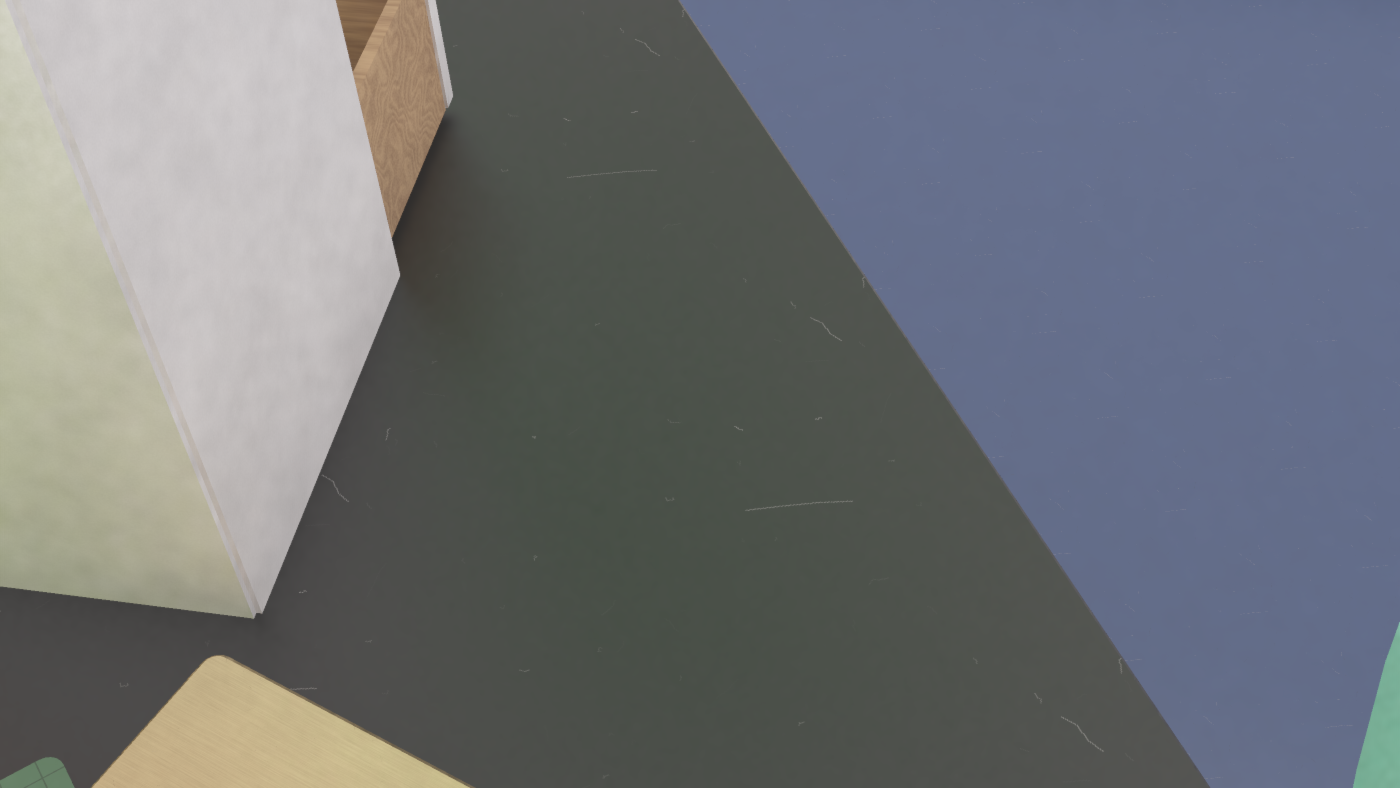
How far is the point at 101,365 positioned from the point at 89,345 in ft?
0.040

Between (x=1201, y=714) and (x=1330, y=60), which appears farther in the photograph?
(x=1330, y=60)

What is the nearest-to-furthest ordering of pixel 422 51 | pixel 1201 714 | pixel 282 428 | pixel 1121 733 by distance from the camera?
pixel 1121 733 < pixel 282 428 < pixel 422 51 < pixel 1201 714

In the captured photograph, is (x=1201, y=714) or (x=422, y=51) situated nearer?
(x=422, y=51)

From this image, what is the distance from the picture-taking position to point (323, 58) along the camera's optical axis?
88.1cm

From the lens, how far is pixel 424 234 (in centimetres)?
105.5

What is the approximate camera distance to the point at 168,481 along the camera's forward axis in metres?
0.798

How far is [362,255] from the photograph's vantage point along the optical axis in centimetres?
96.6

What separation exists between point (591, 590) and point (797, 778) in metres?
0.145

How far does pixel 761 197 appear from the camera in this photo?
41.89 inches

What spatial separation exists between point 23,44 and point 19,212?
0.087m

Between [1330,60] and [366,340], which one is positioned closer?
[366,340]

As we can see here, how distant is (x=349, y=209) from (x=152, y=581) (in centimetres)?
21.9

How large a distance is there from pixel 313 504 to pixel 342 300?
110mm

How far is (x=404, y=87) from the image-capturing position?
1.040 meters

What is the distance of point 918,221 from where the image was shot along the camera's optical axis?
2.412 meters

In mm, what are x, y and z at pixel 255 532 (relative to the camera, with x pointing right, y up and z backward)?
(-215, -67, -856)

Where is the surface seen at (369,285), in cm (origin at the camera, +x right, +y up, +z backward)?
(-18.3, 6.0, -98.2)

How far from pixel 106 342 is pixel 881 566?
382mm

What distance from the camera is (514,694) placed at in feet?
2.749

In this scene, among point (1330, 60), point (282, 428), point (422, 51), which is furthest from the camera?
point (1330, 60)

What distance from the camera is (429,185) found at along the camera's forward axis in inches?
42.68

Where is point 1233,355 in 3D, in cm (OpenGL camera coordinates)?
(67.1, 4.8, -222.3)
